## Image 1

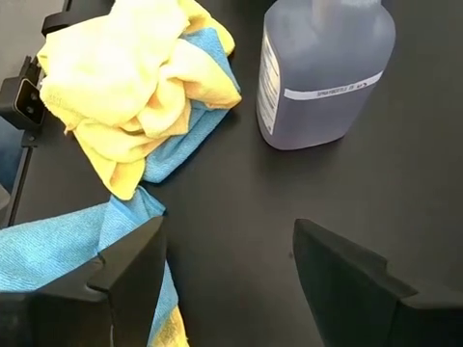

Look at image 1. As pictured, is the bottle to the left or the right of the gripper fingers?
right

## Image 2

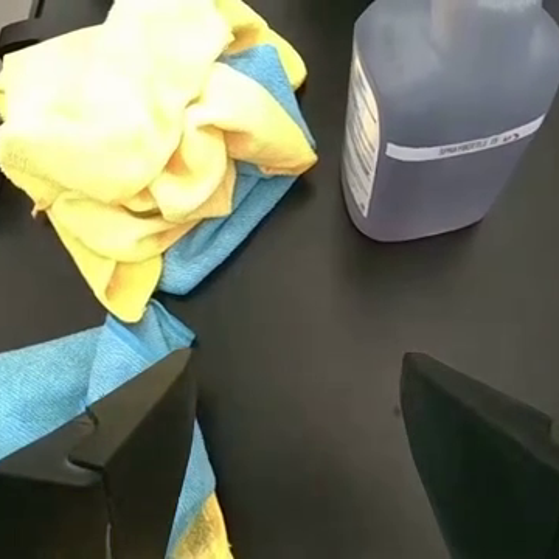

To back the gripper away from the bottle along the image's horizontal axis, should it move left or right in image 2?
left

